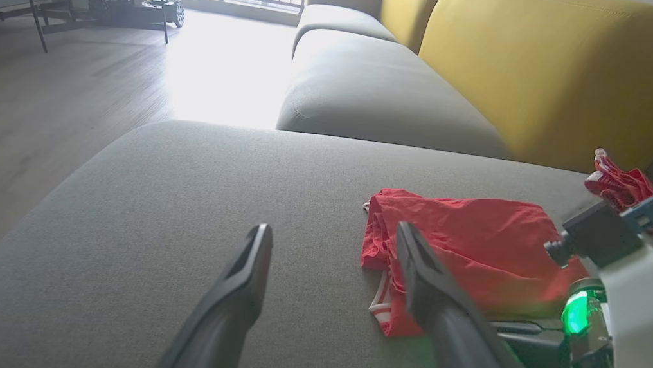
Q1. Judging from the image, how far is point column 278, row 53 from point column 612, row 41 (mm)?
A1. Approximately 2240 millimeters

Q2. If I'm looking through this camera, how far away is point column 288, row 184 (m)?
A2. Approximately 0.388 meters

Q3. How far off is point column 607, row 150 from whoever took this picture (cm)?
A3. Approximately 69.8 centimeters

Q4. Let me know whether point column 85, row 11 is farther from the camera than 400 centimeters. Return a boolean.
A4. False

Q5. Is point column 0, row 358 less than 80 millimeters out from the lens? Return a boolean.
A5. False

